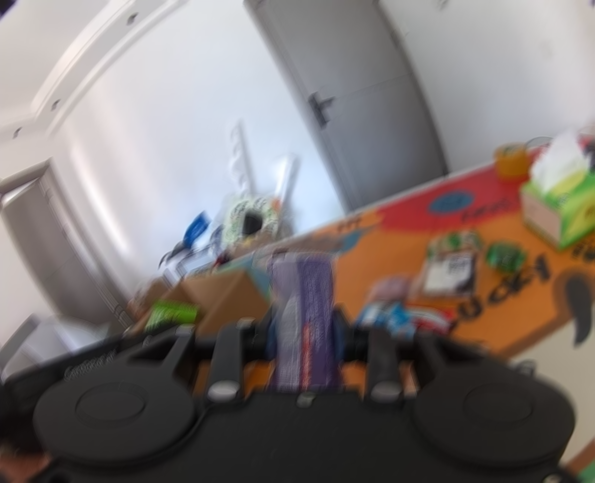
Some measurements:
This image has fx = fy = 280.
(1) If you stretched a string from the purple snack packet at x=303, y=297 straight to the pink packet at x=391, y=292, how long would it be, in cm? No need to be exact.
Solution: ~21 cm
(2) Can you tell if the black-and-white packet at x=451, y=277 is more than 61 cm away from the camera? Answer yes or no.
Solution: No
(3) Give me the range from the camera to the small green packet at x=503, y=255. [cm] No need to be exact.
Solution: ~25 cm
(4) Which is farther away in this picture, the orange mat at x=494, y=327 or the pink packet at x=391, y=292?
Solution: The pink packet
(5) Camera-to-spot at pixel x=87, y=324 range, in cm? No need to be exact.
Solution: ~205 cm
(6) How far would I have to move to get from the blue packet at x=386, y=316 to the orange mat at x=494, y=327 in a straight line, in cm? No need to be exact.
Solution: ~11 cm
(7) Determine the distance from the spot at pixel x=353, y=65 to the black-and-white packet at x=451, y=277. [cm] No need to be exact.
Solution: ~182 cm
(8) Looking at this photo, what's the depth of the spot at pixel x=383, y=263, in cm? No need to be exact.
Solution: ~41 cm
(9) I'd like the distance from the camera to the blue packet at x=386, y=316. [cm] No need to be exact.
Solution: ~27 cm
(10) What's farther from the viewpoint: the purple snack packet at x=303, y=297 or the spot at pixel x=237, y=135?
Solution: The spot at pixel x=237, y=135
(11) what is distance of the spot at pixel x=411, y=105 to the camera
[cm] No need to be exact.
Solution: ~168 cm
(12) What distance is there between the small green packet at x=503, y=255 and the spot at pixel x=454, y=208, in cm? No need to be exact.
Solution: ~21 cm
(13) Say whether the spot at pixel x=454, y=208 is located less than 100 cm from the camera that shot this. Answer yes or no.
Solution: Yes
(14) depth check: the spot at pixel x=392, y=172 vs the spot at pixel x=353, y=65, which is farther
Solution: The spot at pixel x=392, y=172
